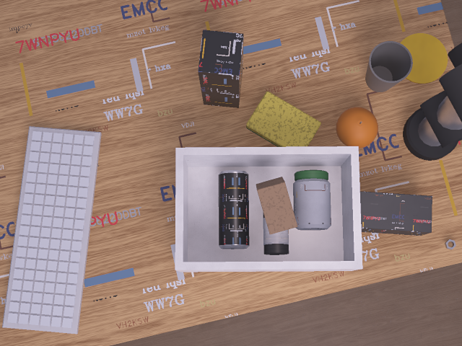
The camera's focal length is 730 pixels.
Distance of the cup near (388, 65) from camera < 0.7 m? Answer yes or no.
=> no
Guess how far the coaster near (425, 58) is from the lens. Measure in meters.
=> 1.34 m
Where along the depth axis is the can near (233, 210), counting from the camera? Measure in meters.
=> 1.25 m
